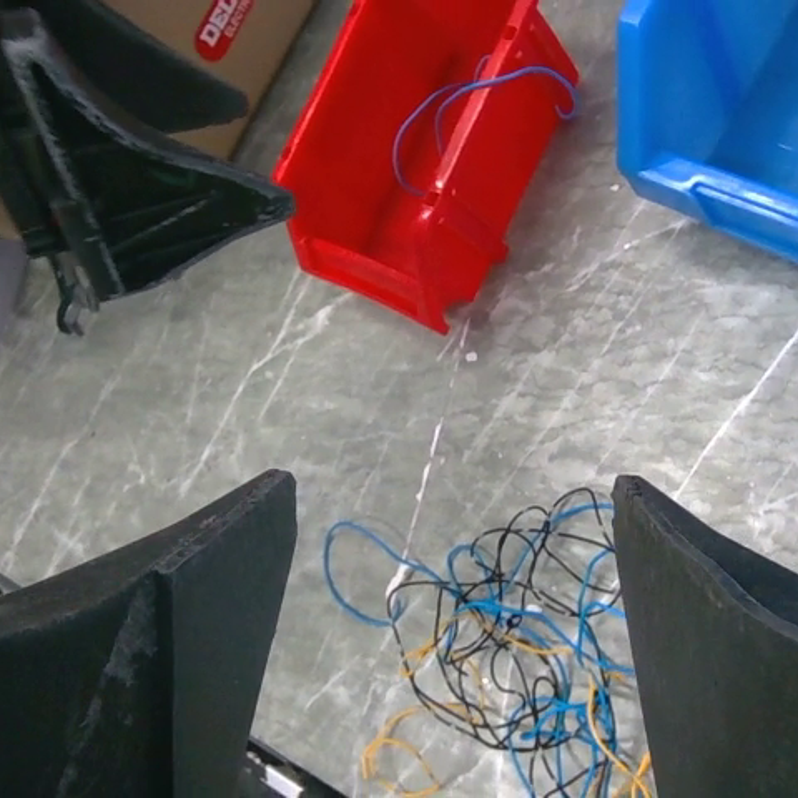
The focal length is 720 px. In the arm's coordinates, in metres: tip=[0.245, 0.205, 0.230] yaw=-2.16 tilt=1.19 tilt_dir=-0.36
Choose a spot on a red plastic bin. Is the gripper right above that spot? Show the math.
Red plastic bin: pixel (438, 245)
Going straight down, the gripper lands at: (705, 540)
Gap right in the picture ≈ -0.106 m
Gap up in the picture ≈ 0.147 m
Picture right, in the arm's axes = (cos(yaw), sin(yaw)) = (cos(-2.16), sin(-2.16)) = (-0.556, -0.831)
Picture up, in the arm's axes = (-sin(yaw), cos(yaw)) = (0.831, -0.556)
Move = gap right · picture right + gap up · picture up = -0.106 · (-0.556, -0.831) + 0.147 · (0.831, -0.556) = (0.181, 0.006) m
Target = tip + move = (0.245, 0.205) + (0.181, 0.006) = (0.426, 0.211) m
Length of the move = √(0.181² + 0.006²) = 0.181 m
Lined up (within 0.02 m)? 0.181 ≥ 0.02, so no
